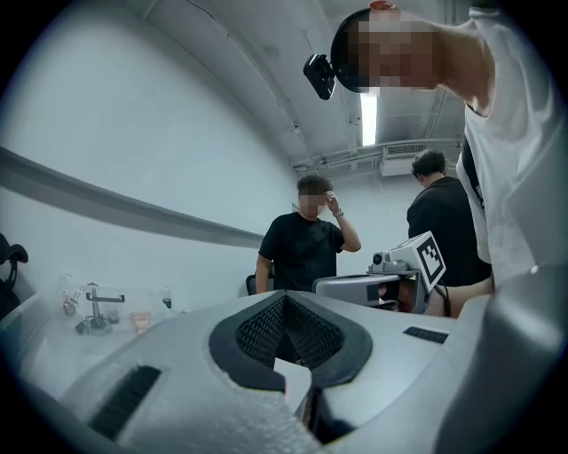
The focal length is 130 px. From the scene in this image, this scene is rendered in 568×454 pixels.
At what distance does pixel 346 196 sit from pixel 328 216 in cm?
61.9

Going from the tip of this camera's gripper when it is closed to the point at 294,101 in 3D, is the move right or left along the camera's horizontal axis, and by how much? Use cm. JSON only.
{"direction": "right", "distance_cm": 15.6}

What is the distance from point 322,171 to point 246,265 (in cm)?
259.5

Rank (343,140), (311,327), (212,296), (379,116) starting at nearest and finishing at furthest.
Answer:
1. (311,327)
2. (212,296)
3. (379,116)
4. (343,140)

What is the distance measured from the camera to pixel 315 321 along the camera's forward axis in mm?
69

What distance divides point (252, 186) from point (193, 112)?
0.960m

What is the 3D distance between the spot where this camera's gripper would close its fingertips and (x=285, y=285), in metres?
0.726

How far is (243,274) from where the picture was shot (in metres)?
1.448

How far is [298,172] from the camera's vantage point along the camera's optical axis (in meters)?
2.895

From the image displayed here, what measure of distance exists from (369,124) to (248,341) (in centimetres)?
223.5

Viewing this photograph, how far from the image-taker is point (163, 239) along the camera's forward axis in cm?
77.8

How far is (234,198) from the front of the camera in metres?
1.260

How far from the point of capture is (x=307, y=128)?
1940 mm

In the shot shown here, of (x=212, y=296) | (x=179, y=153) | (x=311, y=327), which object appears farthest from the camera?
(x=212, y=296)

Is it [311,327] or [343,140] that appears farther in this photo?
[343,140]

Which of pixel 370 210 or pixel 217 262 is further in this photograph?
pixel 370 210

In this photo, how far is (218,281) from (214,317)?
1.322 m

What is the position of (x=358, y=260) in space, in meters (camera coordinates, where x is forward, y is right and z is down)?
(2.441, 1.503, 0.698)

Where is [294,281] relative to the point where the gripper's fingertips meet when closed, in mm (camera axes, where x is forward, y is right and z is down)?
(639, 59, 275)

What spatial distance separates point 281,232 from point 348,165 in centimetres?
284.1

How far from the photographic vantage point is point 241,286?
1.405m

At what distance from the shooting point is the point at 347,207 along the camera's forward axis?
2.757 meters

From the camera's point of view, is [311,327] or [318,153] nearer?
[311,327]

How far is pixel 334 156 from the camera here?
8.118 ft

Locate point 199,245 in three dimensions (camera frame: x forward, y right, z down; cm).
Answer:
(103.0, -70.7, 16.8)

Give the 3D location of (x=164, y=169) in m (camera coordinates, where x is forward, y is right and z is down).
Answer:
(0.684, -0.780, -0.369)

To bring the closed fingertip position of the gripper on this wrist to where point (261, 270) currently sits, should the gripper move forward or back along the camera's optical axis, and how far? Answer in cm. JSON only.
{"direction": "forward", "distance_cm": 68.9}
